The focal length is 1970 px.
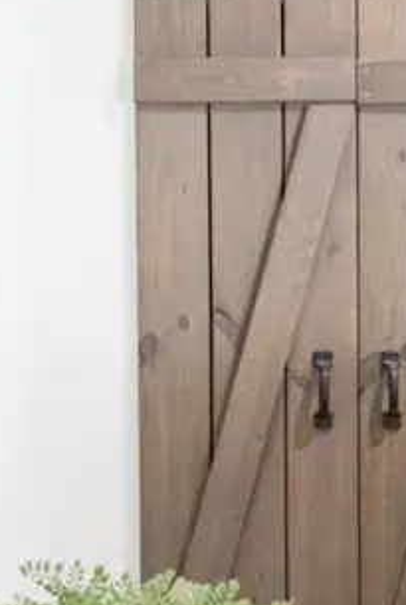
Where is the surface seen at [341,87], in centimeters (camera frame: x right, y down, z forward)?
(27, -42, 387)

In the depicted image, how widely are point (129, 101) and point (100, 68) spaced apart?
9 centimetres

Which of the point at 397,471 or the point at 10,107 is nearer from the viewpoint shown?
the point at 10,107

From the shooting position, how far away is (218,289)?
3.93 meters

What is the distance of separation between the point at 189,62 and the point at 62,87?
264mm

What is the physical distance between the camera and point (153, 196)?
3908mm

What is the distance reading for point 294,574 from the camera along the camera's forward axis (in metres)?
3.97

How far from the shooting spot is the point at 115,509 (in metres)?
3.98

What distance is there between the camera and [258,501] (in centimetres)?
396

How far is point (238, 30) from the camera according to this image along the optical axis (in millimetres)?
3874

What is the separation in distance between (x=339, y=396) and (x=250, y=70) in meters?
0.67

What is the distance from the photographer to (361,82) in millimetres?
3872

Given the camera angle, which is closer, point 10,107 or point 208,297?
point 10,107

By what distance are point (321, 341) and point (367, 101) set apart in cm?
48

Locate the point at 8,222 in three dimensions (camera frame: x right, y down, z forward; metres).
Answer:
(-0.33, -0.14, 3.38)

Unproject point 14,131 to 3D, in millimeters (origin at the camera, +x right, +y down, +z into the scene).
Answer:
(-327, -297, 3414)

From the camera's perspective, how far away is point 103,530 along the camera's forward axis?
13.1ft

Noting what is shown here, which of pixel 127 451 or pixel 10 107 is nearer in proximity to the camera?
pixel 10 107

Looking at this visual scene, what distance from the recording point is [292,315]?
153 inches

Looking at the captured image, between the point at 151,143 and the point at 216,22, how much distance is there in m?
0.27

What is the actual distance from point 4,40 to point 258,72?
0.71 m
